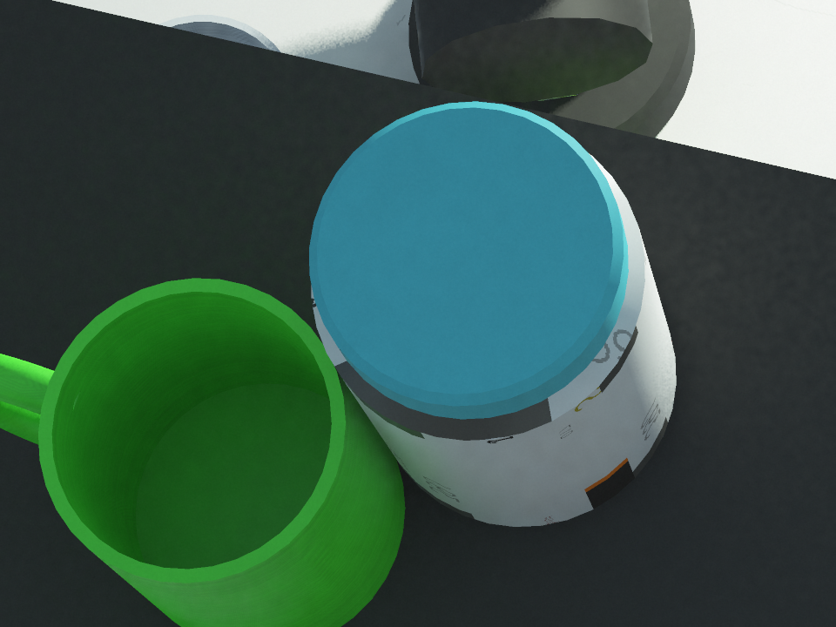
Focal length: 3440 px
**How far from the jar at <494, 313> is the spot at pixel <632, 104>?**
74.4 cm

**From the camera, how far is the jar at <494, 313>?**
69.7 cm

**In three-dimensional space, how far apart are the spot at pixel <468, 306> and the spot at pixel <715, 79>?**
78.3 cm

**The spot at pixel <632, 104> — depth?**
143.2 cm

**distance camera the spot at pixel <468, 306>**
69.8 cm

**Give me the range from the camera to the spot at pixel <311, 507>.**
72.1 cm

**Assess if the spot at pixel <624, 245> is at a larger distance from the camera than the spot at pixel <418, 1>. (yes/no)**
No

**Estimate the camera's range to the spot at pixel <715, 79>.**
146.6 cm

